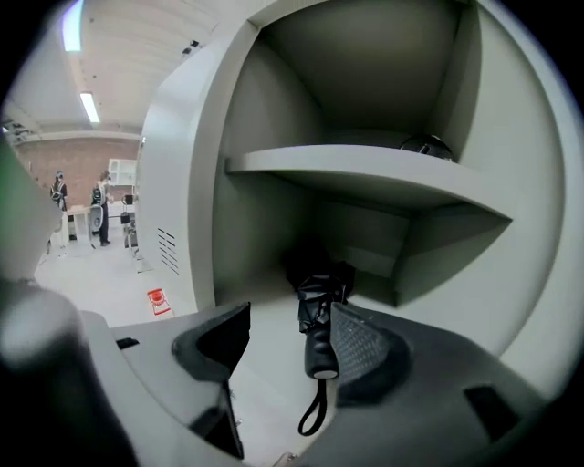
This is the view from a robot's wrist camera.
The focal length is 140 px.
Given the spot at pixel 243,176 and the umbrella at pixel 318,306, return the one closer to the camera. umbrella at pixel 318,306
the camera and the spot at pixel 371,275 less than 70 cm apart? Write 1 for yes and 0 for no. 1
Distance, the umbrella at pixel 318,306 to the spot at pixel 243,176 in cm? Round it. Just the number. 21
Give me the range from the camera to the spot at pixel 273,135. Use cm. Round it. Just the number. 20
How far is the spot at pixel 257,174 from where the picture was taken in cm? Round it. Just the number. 21
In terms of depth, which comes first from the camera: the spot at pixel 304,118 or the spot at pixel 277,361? spot at pixel 277,361
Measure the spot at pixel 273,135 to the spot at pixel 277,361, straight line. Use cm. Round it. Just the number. 32
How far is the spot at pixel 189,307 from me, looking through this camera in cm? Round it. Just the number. 16
